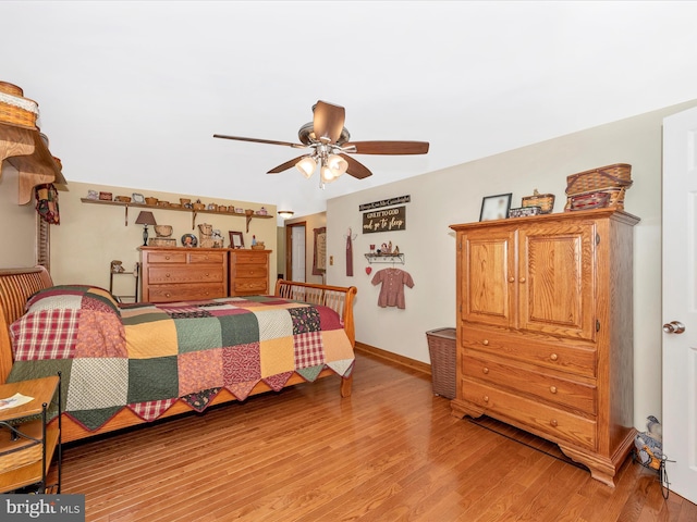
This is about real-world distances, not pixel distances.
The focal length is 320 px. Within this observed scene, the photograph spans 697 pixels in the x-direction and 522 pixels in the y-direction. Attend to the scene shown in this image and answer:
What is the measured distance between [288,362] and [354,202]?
280cm

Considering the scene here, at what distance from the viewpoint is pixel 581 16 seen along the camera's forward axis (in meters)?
1.57

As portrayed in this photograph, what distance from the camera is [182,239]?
4723 millimetres

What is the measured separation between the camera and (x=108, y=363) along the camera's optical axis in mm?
2010

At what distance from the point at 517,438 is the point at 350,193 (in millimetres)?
3677

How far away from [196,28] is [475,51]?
152cm

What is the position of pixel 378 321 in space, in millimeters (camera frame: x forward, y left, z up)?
(4449, -414, -836)

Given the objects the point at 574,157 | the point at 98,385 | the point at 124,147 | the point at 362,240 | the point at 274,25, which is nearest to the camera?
the point at 274,25

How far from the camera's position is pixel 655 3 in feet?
4.87

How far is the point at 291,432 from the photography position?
7.90 ft

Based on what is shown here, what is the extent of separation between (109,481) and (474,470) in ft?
7.03

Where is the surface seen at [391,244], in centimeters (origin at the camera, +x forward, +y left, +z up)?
(421, -56, 22)

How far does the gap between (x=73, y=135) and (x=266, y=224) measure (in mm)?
2849

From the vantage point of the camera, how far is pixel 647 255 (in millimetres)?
2240

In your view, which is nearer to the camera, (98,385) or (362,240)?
(98,385)

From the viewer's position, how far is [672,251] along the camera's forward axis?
6.03ft

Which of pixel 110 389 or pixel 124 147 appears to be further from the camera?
pixel 124 147

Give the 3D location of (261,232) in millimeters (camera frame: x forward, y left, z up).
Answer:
(5590, 1504, 501)

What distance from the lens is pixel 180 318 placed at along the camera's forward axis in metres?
2.45

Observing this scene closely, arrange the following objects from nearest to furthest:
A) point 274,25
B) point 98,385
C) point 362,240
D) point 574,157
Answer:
point 274,25 → point 98,385 → point 574,157 → point 362,240

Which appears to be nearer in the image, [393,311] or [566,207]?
[566,207]

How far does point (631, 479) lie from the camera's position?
1.92m

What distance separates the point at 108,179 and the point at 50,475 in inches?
139
